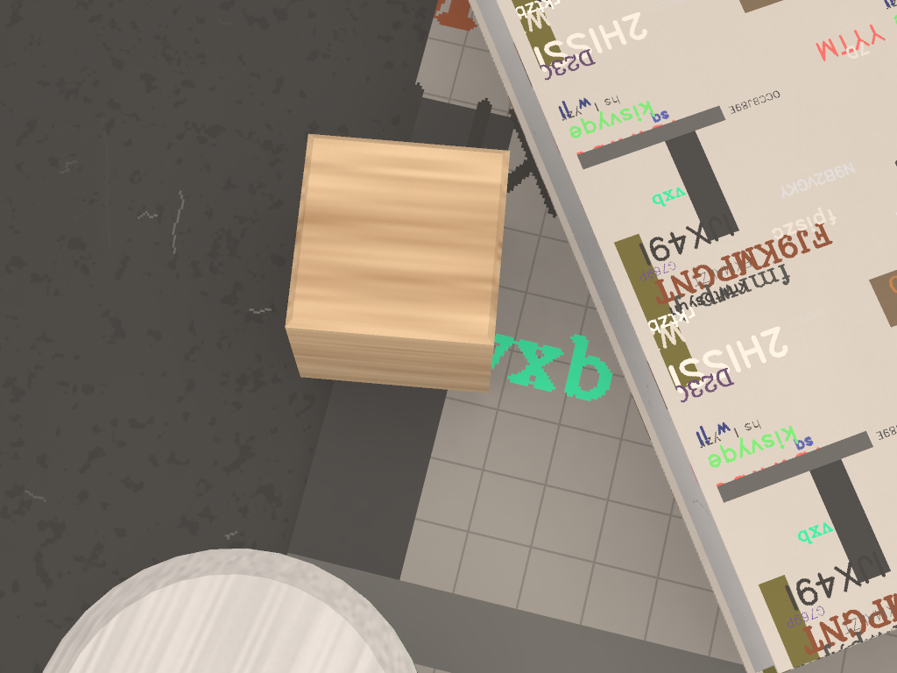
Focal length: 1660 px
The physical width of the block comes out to 1.6 inches.
